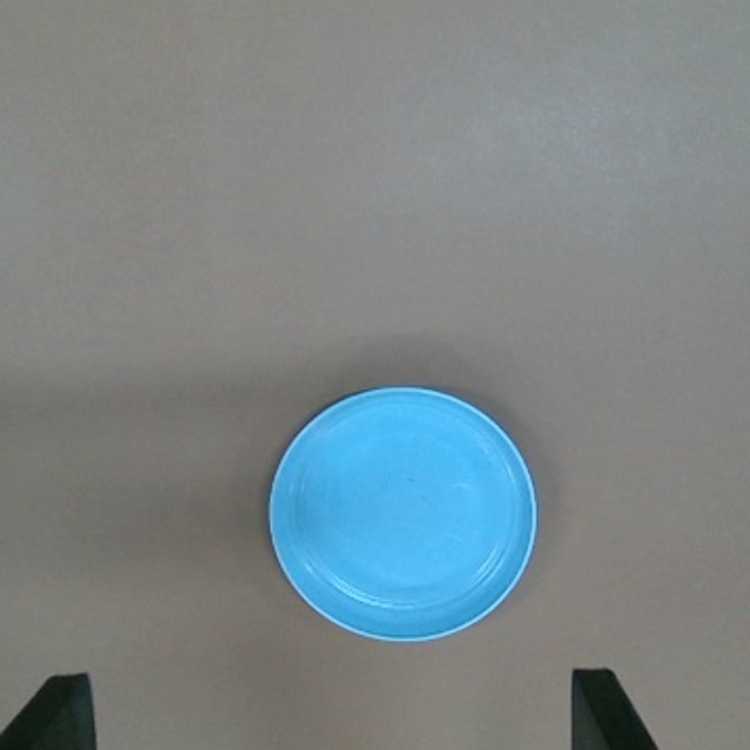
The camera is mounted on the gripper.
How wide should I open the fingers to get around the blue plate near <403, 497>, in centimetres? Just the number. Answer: 19.7
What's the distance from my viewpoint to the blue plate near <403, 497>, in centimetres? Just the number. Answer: 62.0
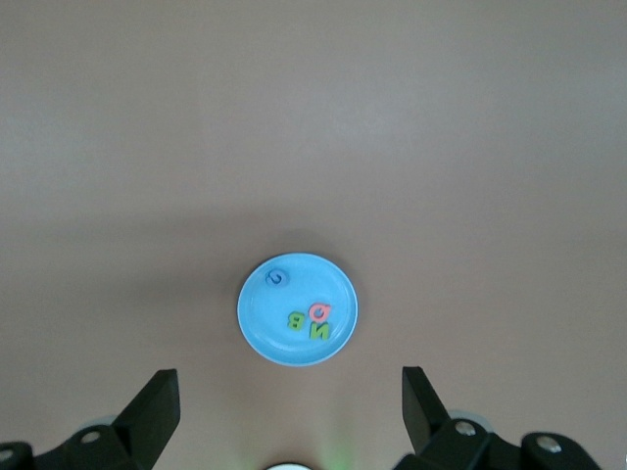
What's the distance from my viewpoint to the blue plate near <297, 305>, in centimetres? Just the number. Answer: 64.5
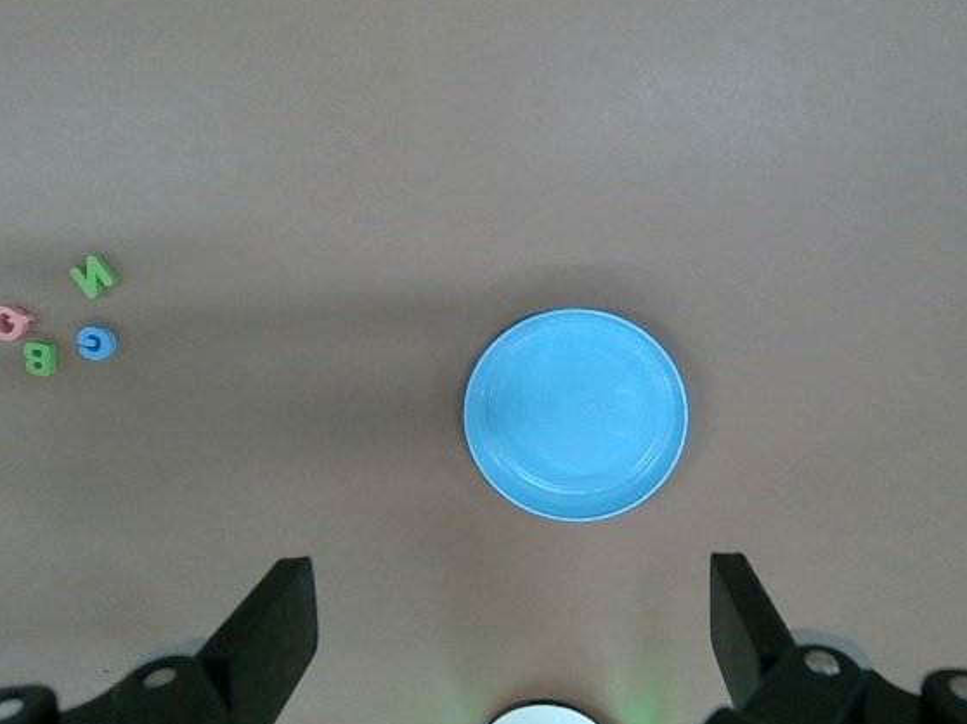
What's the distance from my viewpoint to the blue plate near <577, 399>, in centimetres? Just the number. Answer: 61.1
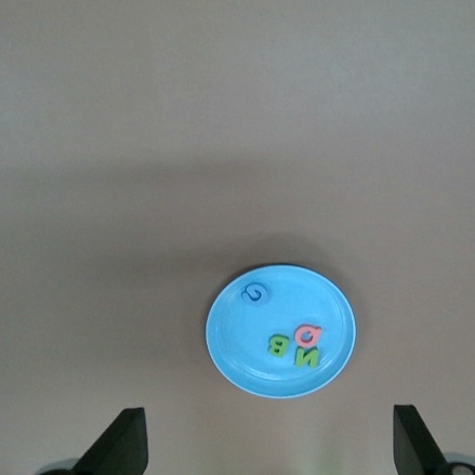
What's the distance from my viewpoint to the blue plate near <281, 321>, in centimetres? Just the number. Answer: 57.2
